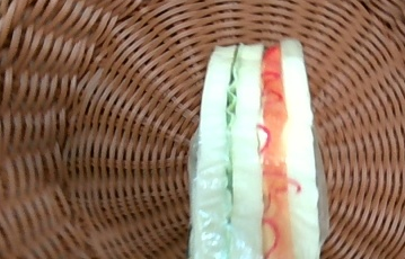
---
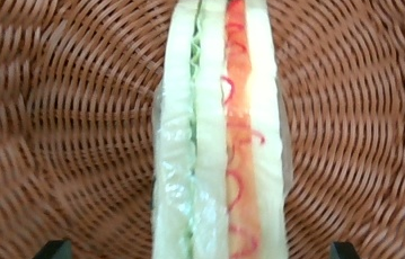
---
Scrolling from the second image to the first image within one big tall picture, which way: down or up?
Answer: Up.
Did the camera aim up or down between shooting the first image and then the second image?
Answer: Down.
